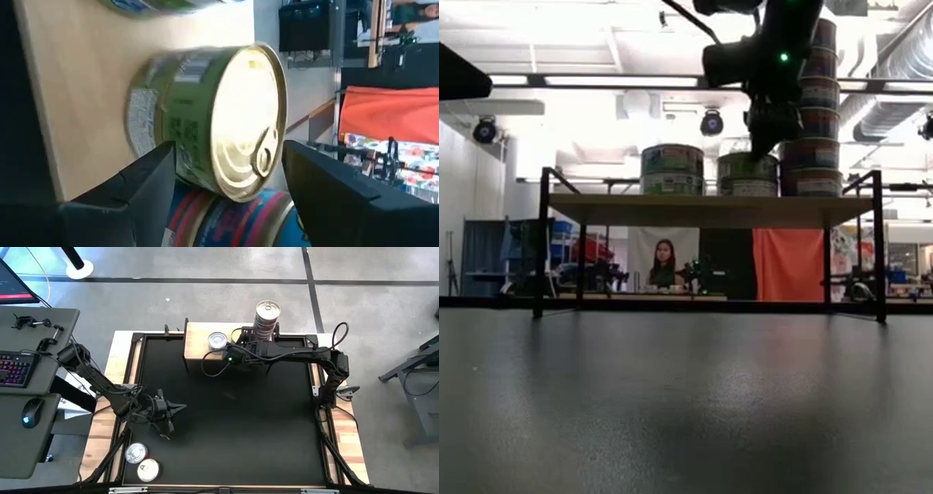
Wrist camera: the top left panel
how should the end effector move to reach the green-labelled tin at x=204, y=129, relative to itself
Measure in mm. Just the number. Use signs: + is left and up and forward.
(13, 4, 11)
